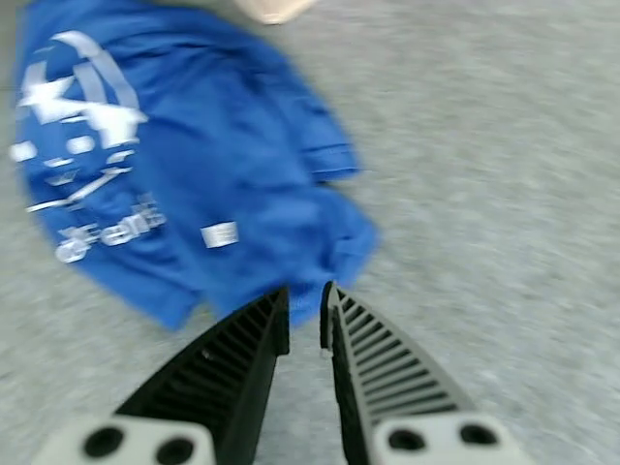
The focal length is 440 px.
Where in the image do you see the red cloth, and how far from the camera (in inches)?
The camera can't see the red cloth from here.
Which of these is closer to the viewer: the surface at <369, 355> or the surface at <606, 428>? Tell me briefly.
Should be the surface at <369, 355>.
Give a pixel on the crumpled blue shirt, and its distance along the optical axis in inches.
<184, 164>, 11.3 in
